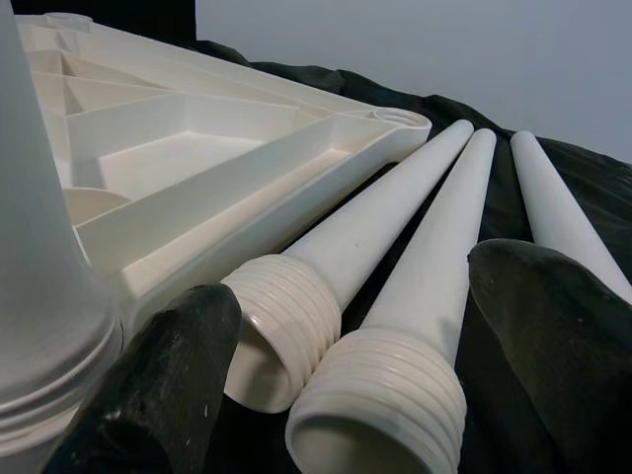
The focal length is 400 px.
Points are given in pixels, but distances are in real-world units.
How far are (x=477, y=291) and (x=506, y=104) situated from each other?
52.7 cm

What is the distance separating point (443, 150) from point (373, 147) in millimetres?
67

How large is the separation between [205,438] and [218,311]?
2.4 cm

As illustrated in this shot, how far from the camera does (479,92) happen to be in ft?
1.809

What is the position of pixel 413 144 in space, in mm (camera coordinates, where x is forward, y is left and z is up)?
(298, -72, 62)

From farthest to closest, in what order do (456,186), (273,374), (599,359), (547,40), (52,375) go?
(547,40), (456,186), (273,374), (52,375), (599,359)

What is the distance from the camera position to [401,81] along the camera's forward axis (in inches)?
23.23

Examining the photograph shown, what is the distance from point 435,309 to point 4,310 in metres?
0.116

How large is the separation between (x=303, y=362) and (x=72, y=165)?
0.640ft

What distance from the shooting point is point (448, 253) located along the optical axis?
0.539 ft

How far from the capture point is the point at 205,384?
0.242 ft

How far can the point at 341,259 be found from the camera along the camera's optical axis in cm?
15.1

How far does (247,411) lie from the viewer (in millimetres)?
126

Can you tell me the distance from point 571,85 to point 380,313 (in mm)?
521

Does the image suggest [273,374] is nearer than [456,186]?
Yes

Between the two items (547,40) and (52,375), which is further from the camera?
(547,40)

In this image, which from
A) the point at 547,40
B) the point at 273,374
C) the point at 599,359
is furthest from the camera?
the point at 547,40

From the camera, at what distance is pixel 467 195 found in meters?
0.221

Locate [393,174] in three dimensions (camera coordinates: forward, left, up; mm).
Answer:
(224, -43, 30)

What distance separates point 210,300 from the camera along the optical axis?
8.4 cm

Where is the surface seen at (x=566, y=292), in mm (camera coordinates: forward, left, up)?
(69, -43, -11)

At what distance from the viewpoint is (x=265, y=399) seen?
0.401ft

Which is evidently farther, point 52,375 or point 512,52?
point 512,52
